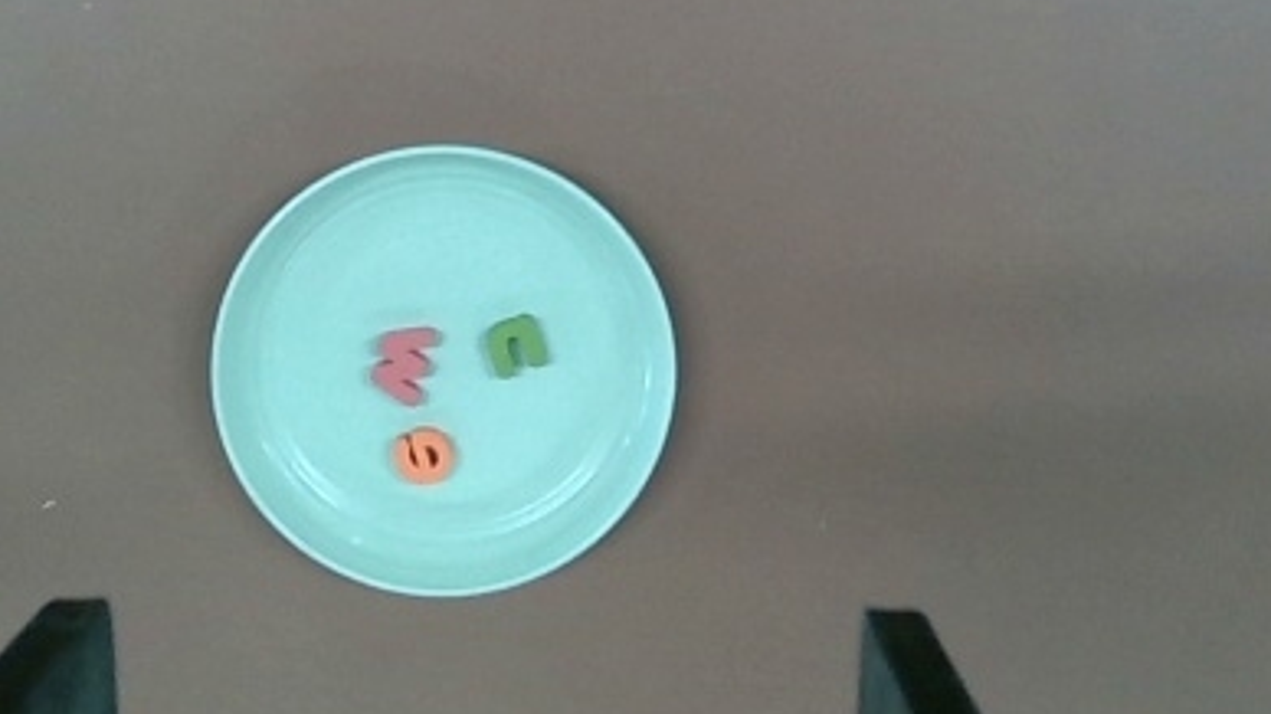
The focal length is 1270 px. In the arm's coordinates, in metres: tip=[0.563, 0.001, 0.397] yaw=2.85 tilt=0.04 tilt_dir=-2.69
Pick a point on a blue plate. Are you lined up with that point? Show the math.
Blue plate: pixel (476, 250)
Where the gripper would land: (521, 233)
Error right in the image ≈ -0.020 m
Error up in the image ≈ -0.007 m
Image right, in the arm's axes = (cos(yaw), sin(yaw)) = (cos(2.85), sin(2.85)) = (-0.958, 0.287)
Image up, in the arm's axes = (-sin(yaw), cos(yaw)) = (-0.287, -0.958)
Move = error right × image right + error up × image up = -0.020 × (-0.958, 0.287) + (-0.007) × (-0.287, -0.958) = (0.021, 0.001) m
New position = tip + move = (0.563, 0.001) + (0.021, 0.001) = (0.584, 0.002) m
Length of the move = √(0.021² + 0.001²) = 0.021 m
Lined up (within 0.02 m)? 0.021 ≥ 0.02, so no
